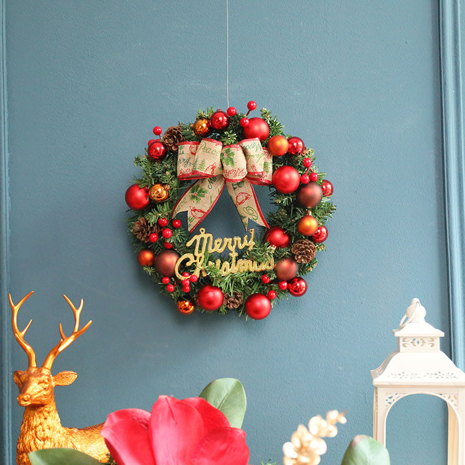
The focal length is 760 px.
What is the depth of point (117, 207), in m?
1.173
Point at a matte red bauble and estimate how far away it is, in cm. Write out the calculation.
Location: (258, 306)
Edge pixels: (245, 301), (270, 311)
Size in the image = sqrt((270 - 245)^2 + (311 - 301)^2) = 27 px
Actual size: about 3.9 cm
Depth = focal length * actual size / size in the image = 760 * 3.9 / 27 = 109.8 cm
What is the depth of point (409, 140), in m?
1.168
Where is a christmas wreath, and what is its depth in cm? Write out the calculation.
Location: (236, 171)
Edge pixels: (217, 110), (240, 314)
Size in the image = sqrt((240 - 217)^2 + (314 - 110)^2) = 205 px
Actual size: about 29.7 cm
Depth = focal length * actual size / size in the image = 760 * 29.7 / 205 = 110.1 cm
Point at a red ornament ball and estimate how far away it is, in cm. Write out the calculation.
Location: (286, 179)
Edge pixels: (271, 181), (300, 178)
Size in the image = sqrt((300 - 271)^2 + (181 - 178)^2) = 29 px
Actual size: about 4.0 cm
Depth = focal length * actual size / size in the image = 760 * 4.0 / 29 = 104.8 cm
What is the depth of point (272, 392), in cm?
114.9
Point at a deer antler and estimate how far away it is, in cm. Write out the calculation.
Location: (22, 332)
Edge pixels: (10, 294), (30, 367)
Size in the image = sqrt((30 - 10)^2 + (367 - 294)^2) = 76 px
Actual size: about 10.1 cm
Depth = focal length * actual size / size in the image = 760 * 10.1 / 76 = 101.0 cm
